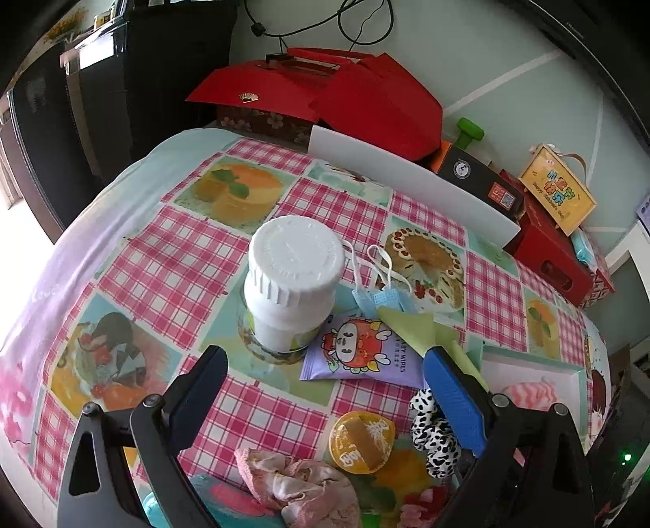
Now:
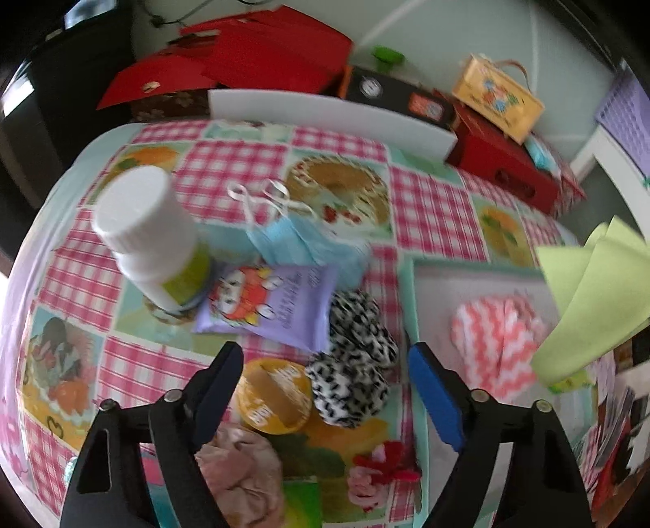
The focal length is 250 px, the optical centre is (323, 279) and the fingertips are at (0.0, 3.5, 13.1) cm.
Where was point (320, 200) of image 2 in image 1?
[412, 274]
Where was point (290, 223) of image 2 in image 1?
[396, 295]
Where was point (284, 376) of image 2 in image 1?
[376, 428]
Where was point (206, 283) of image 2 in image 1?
[318, 333]
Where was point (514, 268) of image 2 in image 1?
[547, 359]
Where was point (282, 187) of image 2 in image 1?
[386, 256]
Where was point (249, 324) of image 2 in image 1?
[370, 371]
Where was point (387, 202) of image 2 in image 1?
[462, 286]
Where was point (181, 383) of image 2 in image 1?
[272, 420]
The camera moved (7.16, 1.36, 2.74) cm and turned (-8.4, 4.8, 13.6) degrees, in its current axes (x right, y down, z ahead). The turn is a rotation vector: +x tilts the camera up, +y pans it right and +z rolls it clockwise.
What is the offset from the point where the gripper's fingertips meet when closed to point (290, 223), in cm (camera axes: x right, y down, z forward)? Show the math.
Match in image 1: (396, 295)
Lens distortion: small
With the camera's turn undone = (396, 295) rotated by (8.4, -4.8, -13.6) degrees = (372, 244)
Disparity in x = 372 - 290 = 82 px
Pixels from centre = 372 - 323 = 49 px
Depth = (focal length * move right - pixels from centre * move ahead) / disparity = (250 * 7.16 - 49 * 2.74) / 82 = (1790 - 134.26) / 82 = 1655.74 / 82 = 20.2 cm
Right of the camera ≈ -2.8 cm
Down from the camera ≈ -4.6 cm
From the fingertips = (right, down, depth) - fingertips = (-2.8, -4.6, 20.2) - (0.0, 3.5, 13.1) = (-2.8, -8.1, 7.1) cm
Between the fingers? no
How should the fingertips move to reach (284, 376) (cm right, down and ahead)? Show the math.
Match in image 1: (376, 428)
Lens distortion: too large to triangulate
Depth ≈ 14.8 cm
Right of the camera ≈ -2.5 cm
Down from the camera ≈ 6.1 cm
From the fingertips = (right, down, depth) - fingertips = (-2.5, 6.1, 14.8) - (0.0, 3.5, 13.1) = (-2.5, 2.6, 1.7) cm
Between the fingers? no
